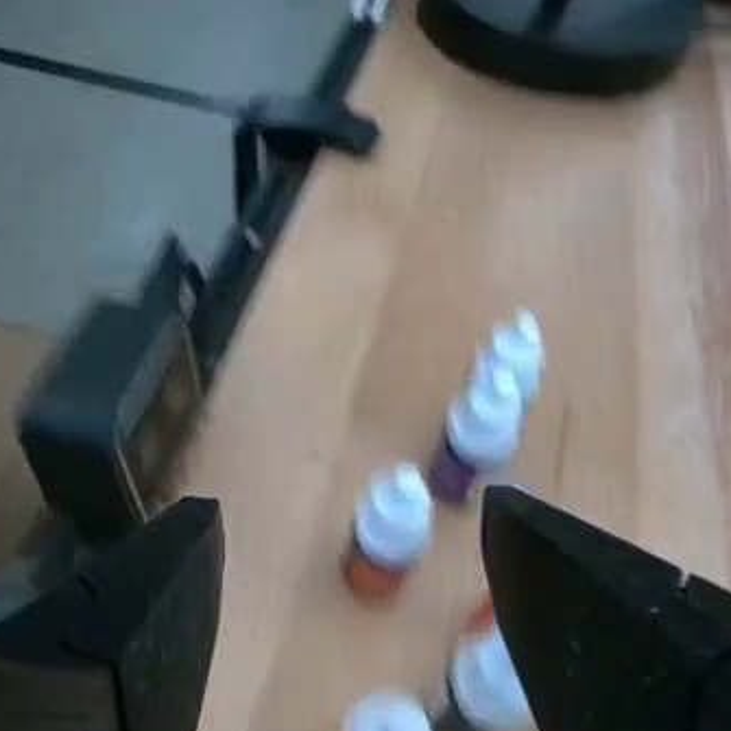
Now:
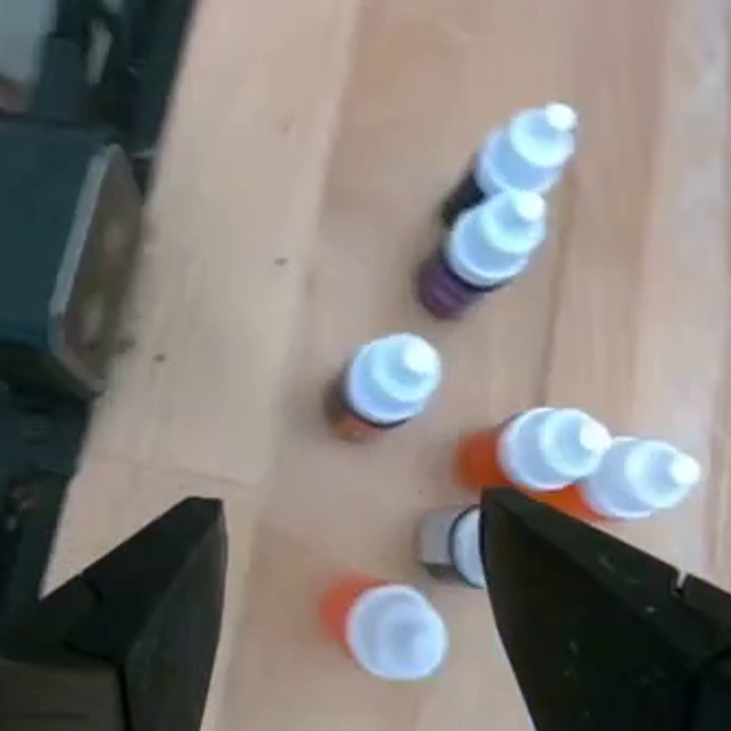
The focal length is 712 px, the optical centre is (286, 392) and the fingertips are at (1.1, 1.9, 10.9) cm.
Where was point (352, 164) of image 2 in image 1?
[379, 385]
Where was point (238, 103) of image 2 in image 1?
[289, 338]
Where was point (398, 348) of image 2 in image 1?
[398, 471]
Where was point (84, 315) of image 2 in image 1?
[143, 445]
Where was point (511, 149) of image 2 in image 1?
[494, 350]
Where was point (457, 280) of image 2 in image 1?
[458, 462]
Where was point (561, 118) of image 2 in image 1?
[529, 327]
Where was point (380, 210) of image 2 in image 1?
[400, 422]
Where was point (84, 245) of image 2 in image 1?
[151, 380]
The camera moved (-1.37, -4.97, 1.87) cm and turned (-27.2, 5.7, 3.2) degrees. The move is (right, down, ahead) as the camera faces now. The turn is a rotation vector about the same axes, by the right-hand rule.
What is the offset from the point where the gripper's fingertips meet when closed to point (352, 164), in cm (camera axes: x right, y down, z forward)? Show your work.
Same point in image 1: (379, 385)
Lens distortion: small
Without the rotation = (379, 385) rotated by (27.2, -5.7, -3.2) degrees = (303, 15)
Disparity in y = 15 - 164 = -149 px
Pixels from centre = 15 - 392 = -377 px
Depth = (focal length · move down - pixels from centre · move ahead) / disparity = (712 · (-4.97) - (-377) · 1.87) / (-149) = (-3538.64 - (-704.99)) / (-149) = -2833.65 / (-149) = 19.0 cm
Right of the camera = (x - centre x) · depth / focal length = (352 - 286) · 19.0 / 712 = 1.8 cm
Down from the camera = (y - centre y) · depth / focal length = (164 - 392) · 19.0 / 712 = -6.1 cm
Offset = (right, down, depth) - fingertips = (1.8, -6.1, 19.0) - (1.1, 1.9, 10.9) = (0.7, -8.0, 8.1) cm
Between the fingers? no
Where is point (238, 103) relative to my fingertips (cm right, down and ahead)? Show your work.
Same point in image 1: (289, 338)
Lens distortion: small
Without the rotation = (289, 338) rotated by (27.2, -5.7, -3.2) degrees = (197, -44)
Disparity in y = -44 - 103 = -147 px
Pixels from centre = -44 - 392 = -436 px
Depth = (focal length · move down - pixels from centre · move ahead) / disparity = (712 · (-4.97) - (-436) · 1.87) / (-147) = (-3538.64 - (-815.32)) / (-147) = -2723.32 / (-147) = 18.5 cm
Right of the camera = (x - centre x) · depth / focal length = (238 - 286) · 18.5 / 712 = -1.2 cm
Down from the camera = (y - centre y) · depth / focal length = (103 - 392) · 18.5 / 712 = -7.5 cm
Offset = (right, down, depth) - fingertips = (-1.2, -7.5, 18.5) - (1.1, 1.9, 10.9) = (-2.3, -9.4, 7.6) cm
Between the fingers? no
